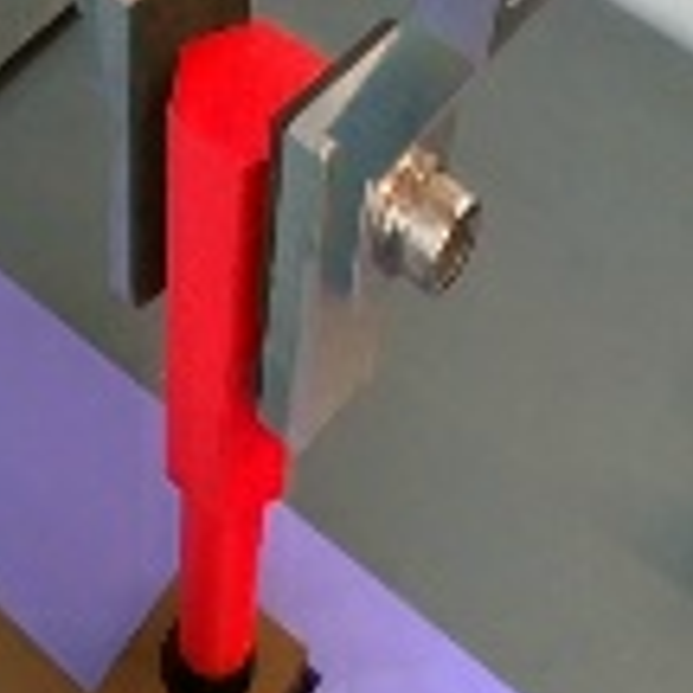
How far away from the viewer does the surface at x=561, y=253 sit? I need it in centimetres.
About 37.2 centimetres.
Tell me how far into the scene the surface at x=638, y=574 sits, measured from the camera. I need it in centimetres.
Roughly 30.5 centimetres from the viewpoint.
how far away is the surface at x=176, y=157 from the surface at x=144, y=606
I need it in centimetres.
The distance is about 10.0 centimetres.
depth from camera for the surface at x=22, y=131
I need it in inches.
It's 14.5 inches away.
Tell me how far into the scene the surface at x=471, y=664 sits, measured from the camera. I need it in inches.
About 8.6 inches.
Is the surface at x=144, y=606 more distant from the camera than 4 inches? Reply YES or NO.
YES
